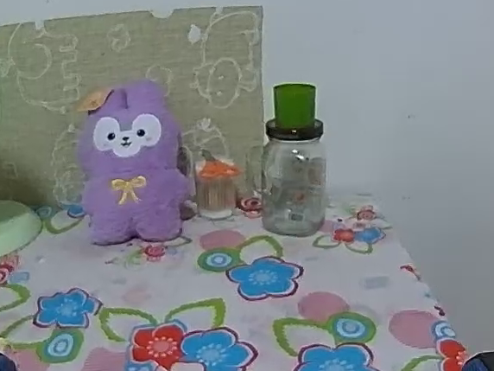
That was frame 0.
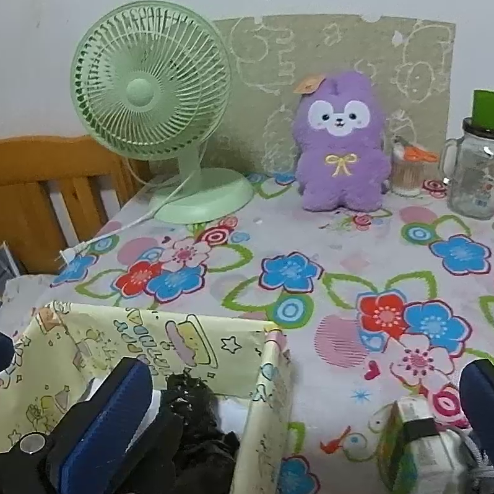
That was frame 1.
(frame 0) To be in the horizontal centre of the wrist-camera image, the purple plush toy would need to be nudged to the right.
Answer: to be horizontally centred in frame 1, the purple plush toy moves left.
